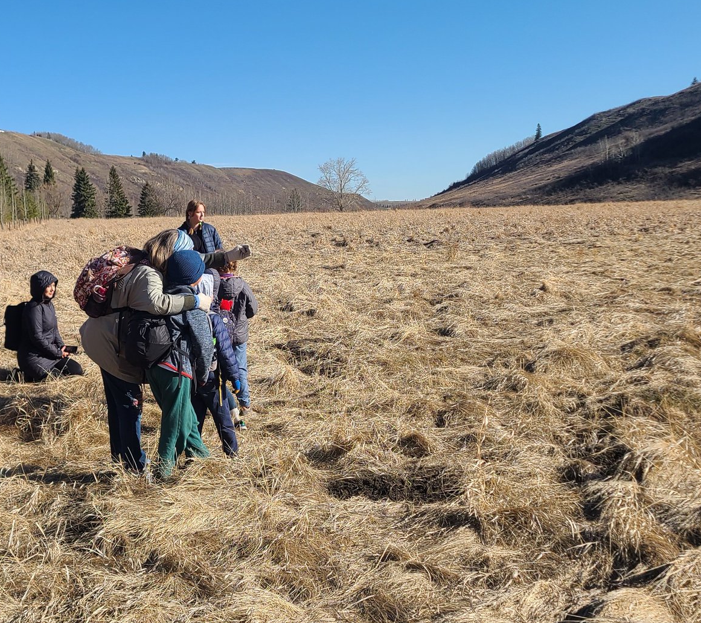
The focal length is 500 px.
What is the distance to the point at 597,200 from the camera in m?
61.9

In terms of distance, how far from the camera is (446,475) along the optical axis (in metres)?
3.42

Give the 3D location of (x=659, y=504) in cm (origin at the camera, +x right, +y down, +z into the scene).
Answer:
(183, 114, 296)

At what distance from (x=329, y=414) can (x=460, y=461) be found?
138cm

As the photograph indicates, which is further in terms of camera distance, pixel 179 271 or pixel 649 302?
pixel 649 302

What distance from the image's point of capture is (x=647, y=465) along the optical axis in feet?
10.7

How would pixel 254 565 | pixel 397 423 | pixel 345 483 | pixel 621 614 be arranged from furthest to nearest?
pixel 397 423, pixel 345 483, pixel 254 565, pixel 621 614

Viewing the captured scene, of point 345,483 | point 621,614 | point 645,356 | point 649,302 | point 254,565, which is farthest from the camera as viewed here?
point 649,302

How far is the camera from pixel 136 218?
38.0m

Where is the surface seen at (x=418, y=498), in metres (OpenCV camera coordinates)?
(0.45, 1.22, 3.28)

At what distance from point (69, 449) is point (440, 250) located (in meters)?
9.98

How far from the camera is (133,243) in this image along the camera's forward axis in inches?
692

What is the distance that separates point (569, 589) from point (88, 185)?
71309 millimetres

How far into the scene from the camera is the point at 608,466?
345 centimetres

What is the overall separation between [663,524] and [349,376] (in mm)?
3132

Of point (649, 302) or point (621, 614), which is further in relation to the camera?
point (649, 302)

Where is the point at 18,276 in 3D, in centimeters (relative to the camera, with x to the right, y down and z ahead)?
(-797, -84, 1211)

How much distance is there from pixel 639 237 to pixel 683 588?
464 inches

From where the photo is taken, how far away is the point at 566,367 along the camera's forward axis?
16.6 ft

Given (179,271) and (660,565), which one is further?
(179,271)

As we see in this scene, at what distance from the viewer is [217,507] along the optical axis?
3052 millimetres

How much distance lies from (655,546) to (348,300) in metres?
6.28

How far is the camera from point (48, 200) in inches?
2519
